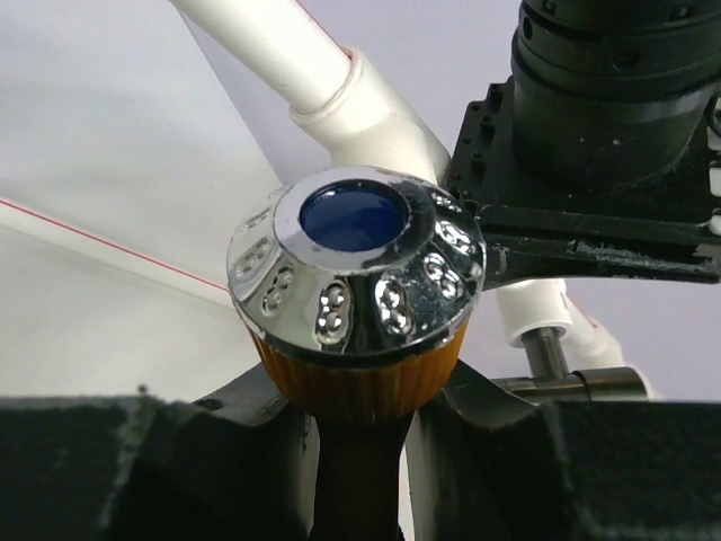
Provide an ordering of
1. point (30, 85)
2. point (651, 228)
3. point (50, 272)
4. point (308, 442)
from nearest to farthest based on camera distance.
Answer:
point (308, 442) < point (651, 228) < point (50, 272) < point (30, 85)

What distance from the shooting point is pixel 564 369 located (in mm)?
242

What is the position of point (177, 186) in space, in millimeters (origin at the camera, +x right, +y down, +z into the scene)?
(-281, -130, 655)

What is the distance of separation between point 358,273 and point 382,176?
27mm

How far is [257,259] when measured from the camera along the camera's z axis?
0.255 ft

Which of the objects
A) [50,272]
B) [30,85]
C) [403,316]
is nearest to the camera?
[403,316]

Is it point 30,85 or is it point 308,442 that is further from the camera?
point 30,85

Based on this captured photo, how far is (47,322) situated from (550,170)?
471 millimetres

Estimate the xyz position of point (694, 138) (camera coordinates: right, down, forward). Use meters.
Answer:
(0.111, -0.046, 0.146)

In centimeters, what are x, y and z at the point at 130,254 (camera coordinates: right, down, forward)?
(-28.8, -2.4, 53.6)

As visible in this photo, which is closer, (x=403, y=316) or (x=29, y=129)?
(x=403, y=316)

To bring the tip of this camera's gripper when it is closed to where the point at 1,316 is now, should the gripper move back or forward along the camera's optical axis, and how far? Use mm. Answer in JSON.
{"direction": "forward", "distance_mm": 247}

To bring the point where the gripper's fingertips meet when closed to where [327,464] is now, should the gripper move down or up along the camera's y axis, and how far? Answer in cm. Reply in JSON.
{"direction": "down", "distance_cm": 2.5}

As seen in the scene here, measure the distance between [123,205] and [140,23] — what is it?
41.3 centimetres

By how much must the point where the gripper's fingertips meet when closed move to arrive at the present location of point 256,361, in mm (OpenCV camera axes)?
(-153, 107, 473)

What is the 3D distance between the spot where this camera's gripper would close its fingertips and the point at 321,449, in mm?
59

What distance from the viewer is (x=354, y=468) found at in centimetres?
9.5

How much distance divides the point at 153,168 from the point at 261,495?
668 mm

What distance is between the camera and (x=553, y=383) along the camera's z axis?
9.25 inches

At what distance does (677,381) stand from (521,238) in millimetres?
736

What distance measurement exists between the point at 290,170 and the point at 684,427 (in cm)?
92.5

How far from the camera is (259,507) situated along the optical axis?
64 mm

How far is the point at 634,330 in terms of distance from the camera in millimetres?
717

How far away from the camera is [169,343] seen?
52.6 centimetres

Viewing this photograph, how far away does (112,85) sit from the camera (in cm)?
64.2

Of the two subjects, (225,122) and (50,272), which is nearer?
(50,272)

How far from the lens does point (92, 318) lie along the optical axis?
0.463 m
